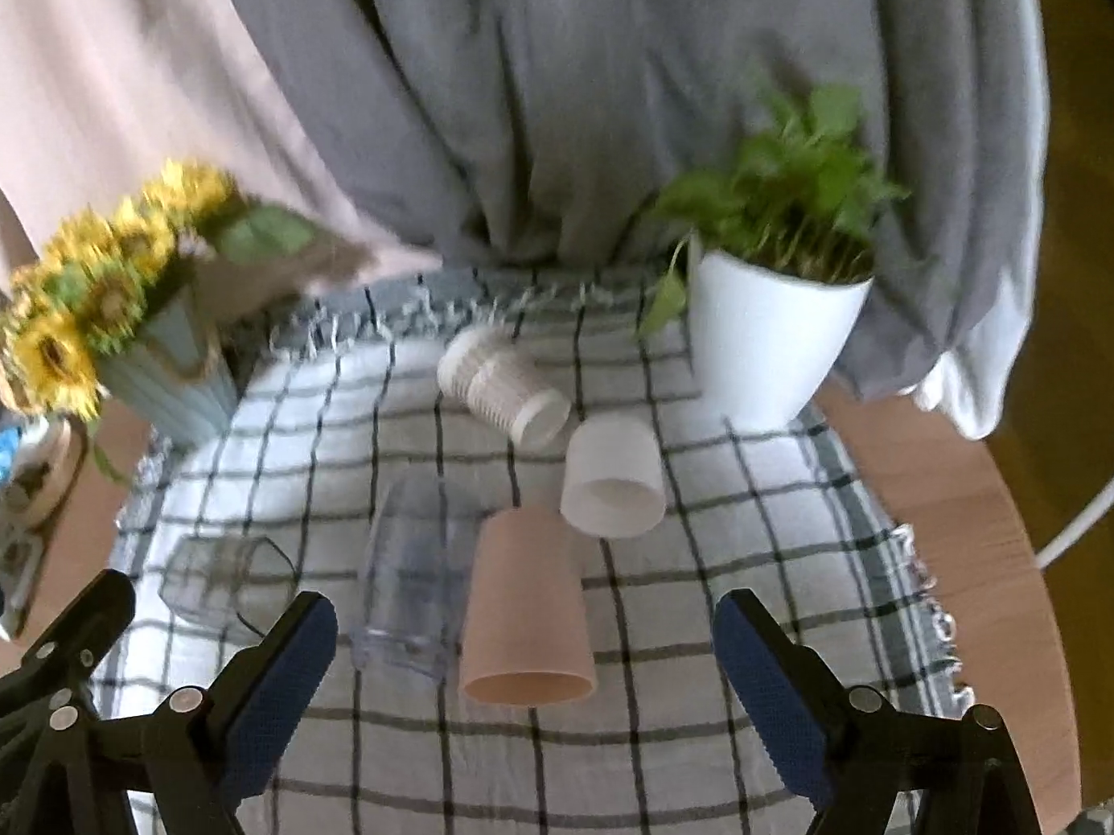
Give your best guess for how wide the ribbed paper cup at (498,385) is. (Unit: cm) 5.9
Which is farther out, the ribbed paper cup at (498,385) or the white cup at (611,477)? ribbed paper cup
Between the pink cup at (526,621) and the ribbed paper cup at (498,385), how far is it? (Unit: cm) 18.6
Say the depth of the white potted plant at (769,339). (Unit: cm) 29.8
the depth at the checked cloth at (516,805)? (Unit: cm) 23.6
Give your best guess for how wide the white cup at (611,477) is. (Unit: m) 0.064
